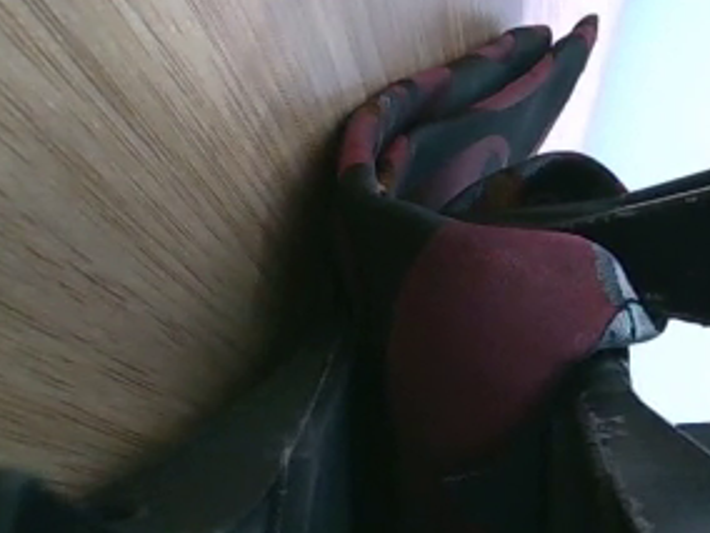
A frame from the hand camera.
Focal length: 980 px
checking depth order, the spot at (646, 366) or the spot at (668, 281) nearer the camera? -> The spot at (668, 281)
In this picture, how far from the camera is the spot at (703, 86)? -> Approximately 748 mm
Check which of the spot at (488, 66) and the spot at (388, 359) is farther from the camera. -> The spot at (488, 66)
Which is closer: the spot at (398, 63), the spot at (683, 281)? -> The spot at (683, 281)
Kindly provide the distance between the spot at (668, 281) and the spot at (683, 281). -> Approximately 2 mm
